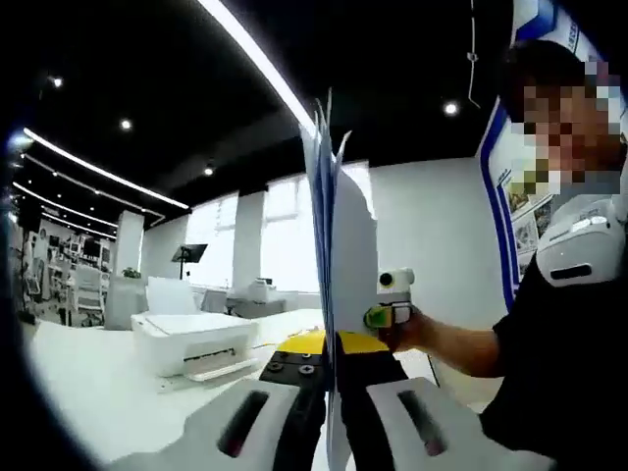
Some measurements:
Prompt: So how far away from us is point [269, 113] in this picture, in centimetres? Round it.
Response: 217 cm

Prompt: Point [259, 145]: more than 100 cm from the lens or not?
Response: Yes

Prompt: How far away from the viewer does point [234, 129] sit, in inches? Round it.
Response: 92 in

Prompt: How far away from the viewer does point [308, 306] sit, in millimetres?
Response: 2690 mm

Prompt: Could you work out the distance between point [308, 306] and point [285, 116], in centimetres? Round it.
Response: 251 cm

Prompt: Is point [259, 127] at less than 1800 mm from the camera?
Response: No

